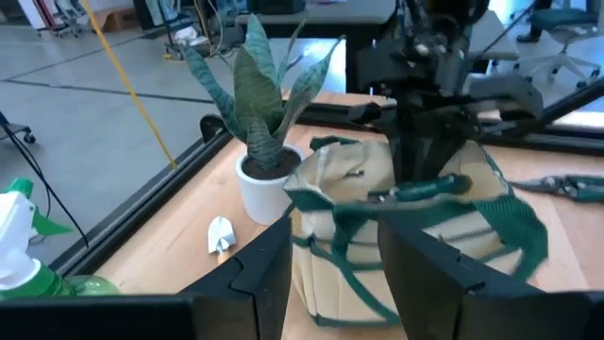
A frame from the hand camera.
Judge whether point <487, 280> lies more than 0.028 meters away from the camera.

yes

How far is point <408, 172> from me, looking through this camera?

0.29 meters

what's the real distance point <52, 88> to point <408, 172>

4.56 meters

Point <589, 127> to point <142, 86>, how far?

3.77 meters

